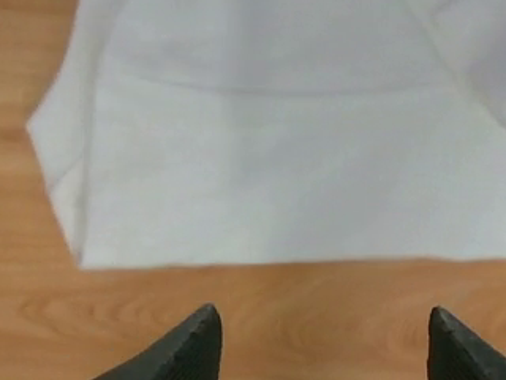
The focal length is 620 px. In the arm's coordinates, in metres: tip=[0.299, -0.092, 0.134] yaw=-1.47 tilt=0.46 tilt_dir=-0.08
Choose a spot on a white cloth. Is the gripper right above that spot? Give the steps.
White cloth: at (370, 56)
Where the gripper would land: (300, 173)
Error right in the picture ≈ 0.028 m
Error up in the picture ≈ 0.047 m
Picture right, in the arm's axes = (cos(yaw), sin(yaw)) = (cos(-1.47), sin(-1.47)) = (0.101, -0.995)
Picture up, in the arm's axes = (-sin(yaw), cos(yaw)) = (0.995, 0.101)
Move = error right × picture right + error up × picture up = 0.028 × (0.101, -0.995) + 0.047 × (0.995, 0.101) = (0.050, -0.023) m
Target = tip + move = (0.299, -0.092) + (0.050, -0.023) = (0.349, -0.115) m
Distance to move = √(0.050² + (-0.023)²) = 0.055 m
Lined up (within 0.02 m)? 0.055 ≥ 0.02, so no
